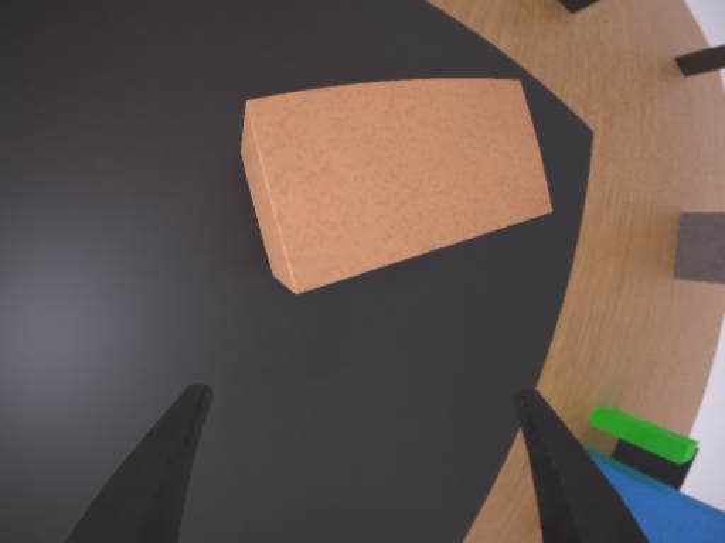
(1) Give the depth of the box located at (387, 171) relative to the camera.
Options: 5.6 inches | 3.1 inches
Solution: 5.6 inches
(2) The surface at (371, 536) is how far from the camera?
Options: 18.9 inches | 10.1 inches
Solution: 10.1 inches
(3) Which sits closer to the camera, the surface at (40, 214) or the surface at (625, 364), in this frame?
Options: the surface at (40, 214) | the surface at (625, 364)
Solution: the surface at (40, 214)
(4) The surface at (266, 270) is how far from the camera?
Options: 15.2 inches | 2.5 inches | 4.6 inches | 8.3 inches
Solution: 8.3 inches
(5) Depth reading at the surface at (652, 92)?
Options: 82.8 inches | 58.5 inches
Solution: 58.5 inches
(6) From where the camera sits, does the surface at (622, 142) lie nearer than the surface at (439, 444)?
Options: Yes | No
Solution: No
